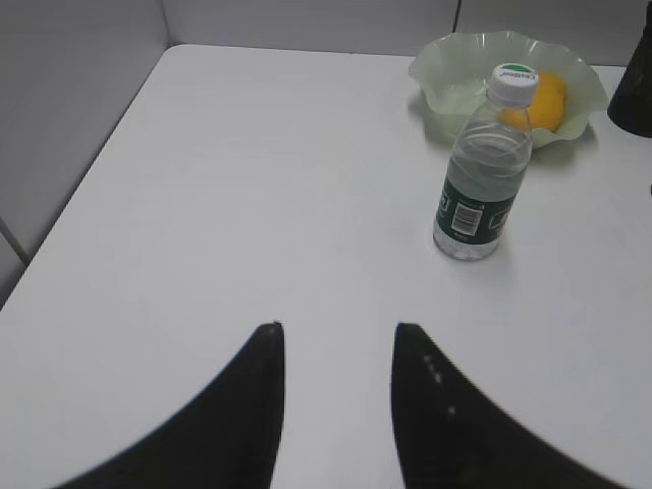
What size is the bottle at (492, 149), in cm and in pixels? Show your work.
True size ≈ 17.1 cm
Opposite edges: (456, 258), (521, 64)
Apparent size = sqrt((521 - 456)^2 + (258 - 64)^2) = 205 px
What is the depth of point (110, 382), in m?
0.37
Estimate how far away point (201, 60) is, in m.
0.69
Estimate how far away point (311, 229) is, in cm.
47.7
